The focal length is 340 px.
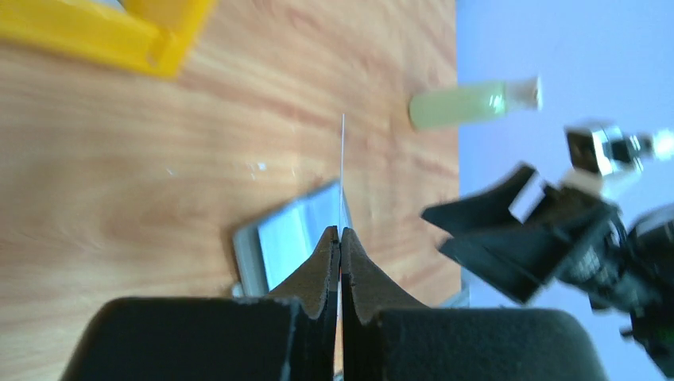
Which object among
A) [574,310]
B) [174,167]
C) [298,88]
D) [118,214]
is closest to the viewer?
[118,214]

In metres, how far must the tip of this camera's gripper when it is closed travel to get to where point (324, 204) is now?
0.187

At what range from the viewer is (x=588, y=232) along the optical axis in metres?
0.249

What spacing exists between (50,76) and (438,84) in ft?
2.032

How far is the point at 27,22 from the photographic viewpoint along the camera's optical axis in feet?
0.452

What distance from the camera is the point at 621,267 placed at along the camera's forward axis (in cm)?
29.6

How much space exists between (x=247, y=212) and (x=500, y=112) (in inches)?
15.47

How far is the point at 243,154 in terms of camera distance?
27.1cm

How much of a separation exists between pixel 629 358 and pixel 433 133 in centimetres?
54.3

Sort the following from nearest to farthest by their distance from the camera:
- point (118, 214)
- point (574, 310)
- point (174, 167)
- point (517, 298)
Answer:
point (118, 214) → point (174, 167) → point (517, 298) → point (574, 310)

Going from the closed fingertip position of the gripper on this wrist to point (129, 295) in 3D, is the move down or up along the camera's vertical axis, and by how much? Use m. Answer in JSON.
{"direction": "down", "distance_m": 0.042}

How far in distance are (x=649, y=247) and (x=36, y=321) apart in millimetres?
420

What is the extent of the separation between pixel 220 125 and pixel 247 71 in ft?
0.181

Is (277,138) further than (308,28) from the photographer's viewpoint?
No

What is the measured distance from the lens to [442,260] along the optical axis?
65.6 cm

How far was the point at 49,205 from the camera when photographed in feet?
0.556

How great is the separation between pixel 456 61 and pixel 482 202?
0.604 m

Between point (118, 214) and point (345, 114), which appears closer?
point (118, 214)

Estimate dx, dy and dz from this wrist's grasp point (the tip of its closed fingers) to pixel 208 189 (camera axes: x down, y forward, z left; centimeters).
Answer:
(-2.1, 9.5, 9.5)

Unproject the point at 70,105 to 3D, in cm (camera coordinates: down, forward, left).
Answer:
(-4.7, 17.7, 14.3)

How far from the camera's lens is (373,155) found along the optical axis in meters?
0.445

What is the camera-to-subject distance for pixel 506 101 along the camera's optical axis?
0.475 meters

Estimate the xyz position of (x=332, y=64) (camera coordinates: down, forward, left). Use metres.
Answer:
(-0.142, 0.376, 0.012)

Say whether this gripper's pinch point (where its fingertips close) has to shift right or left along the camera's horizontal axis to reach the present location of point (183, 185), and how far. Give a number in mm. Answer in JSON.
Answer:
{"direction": "left", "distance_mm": 105}

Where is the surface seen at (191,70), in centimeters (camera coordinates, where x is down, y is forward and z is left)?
(-8.6, 23.6, 10.5)

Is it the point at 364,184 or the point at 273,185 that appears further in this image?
the point at 364,184

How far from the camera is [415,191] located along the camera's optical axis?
1.827 ft
